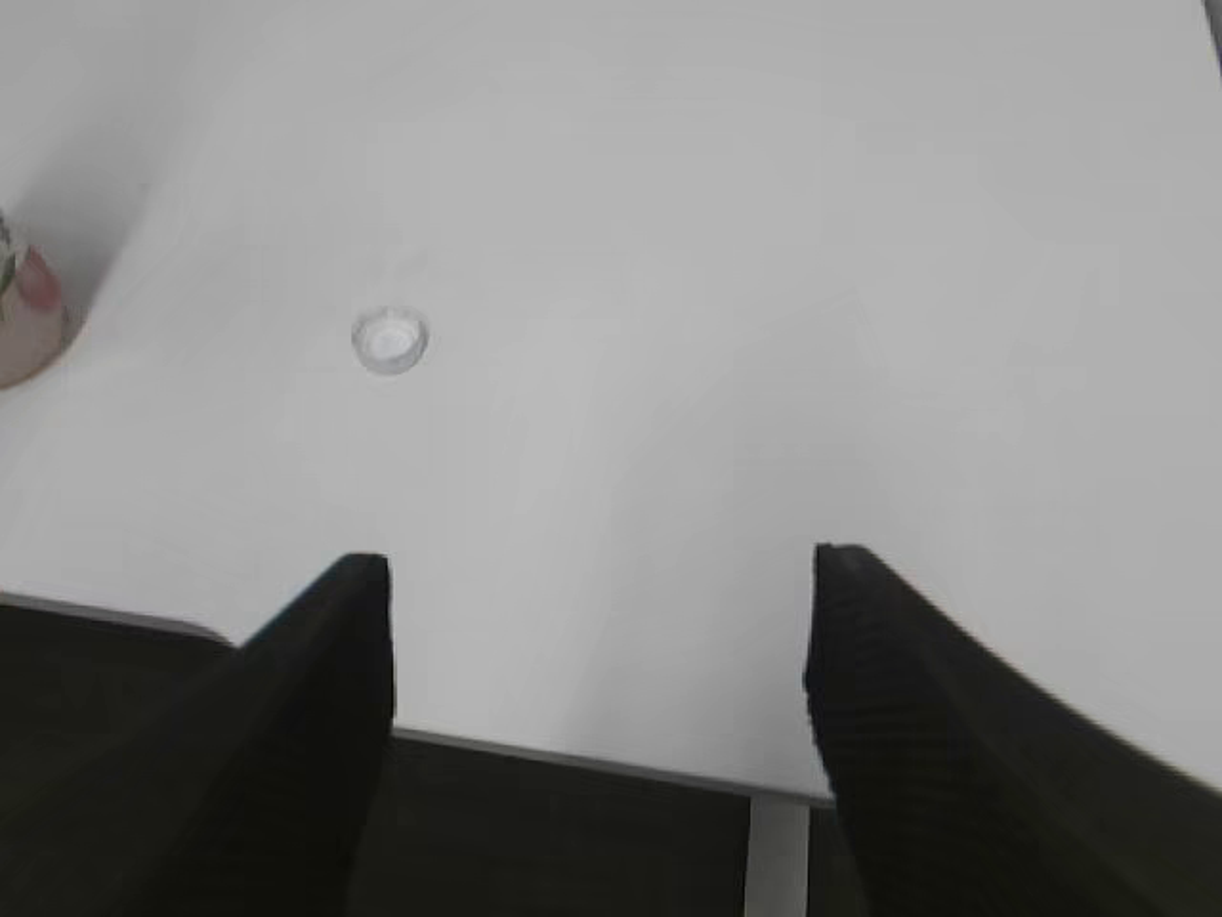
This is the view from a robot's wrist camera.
- Looking at the picture, would you say the bottle at (x=29, y=306) is left or right of the cap at (x=390, y=341)?
- Left
- Considering the gripper fingers open to 0.5 inches, is the cap at (x=390, y=341) too wide to fit between them?
- Yes
